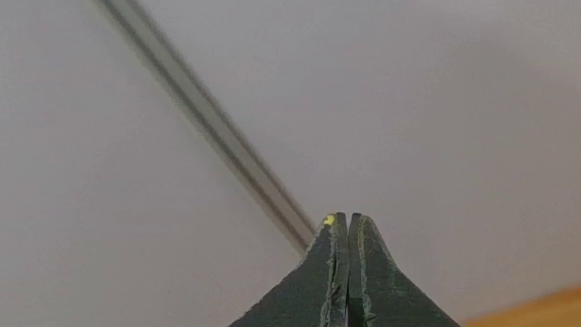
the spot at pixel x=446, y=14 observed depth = 62.4 centimeters
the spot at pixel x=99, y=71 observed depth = 65.4 centimeters
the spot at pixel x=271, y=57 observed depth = 68.4 centimeters
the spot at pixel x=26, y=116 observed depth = 66.0 centimeters
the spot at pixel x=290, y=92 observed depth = 70.6 centimeters
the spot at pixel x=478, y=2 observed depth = 61.1 centimeters
